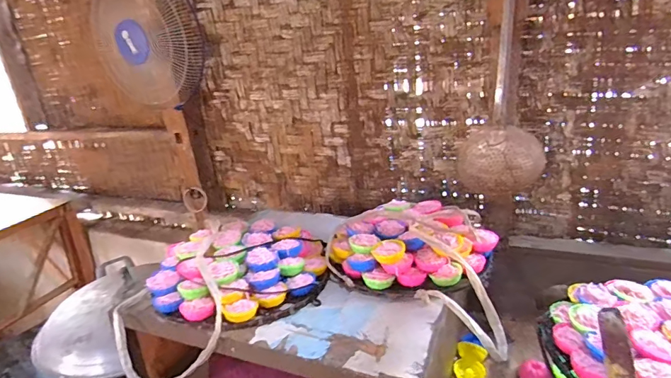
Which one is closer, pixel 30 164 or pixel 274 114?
pixel 274 114

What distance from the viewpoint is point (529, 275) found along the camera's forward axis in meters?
1.044

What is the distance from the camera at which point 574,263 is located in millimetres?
1037

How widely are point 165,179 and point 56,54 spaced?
637 millimetres

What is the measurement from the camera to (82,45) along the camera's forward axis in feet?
5.127

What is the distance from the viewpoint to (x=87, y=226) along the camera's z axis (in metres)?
1.780

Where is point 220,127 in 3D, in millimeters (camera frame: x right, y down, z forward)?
(-394, -212, 1429)

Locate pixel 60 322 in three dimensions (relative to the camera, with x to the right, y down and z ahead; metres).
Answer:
(-0.703, 0.341, 1.066)

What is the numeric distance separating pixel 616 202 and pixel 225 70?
3.801 feet

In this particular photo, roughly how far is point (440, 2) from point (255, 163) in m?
0.762

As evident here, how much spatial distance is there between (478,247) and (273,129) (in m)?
0.765

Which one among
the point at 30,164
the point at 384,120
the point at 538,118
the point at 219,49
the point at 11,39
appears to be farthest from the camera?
the point at 30,164

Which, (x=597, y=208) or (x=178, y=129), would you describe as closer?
(x=597, y=208)

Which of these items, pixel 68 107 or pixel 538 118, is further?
pixel 68 107

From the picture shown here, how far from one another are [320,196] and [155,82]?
0.631m

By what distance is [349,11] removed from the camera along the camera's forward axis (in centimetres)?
112.1

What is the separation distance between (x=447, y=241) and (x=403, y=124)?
0.464 m

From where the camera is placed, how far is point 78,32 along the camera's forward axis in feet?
5.059

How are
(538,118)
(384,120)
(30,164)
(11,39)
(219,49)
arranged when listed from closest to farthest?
(538,118) → (384,120) → (219,49) → (11,39) → (30,164)

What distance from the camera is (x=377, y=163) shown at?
1.248 meters

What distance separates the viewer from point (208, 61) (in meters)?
1.328

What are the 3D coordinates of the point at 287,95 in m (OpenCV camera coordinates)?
(-0.148, -0.287, 1.276)

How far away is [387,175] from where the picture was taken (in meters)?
1.254
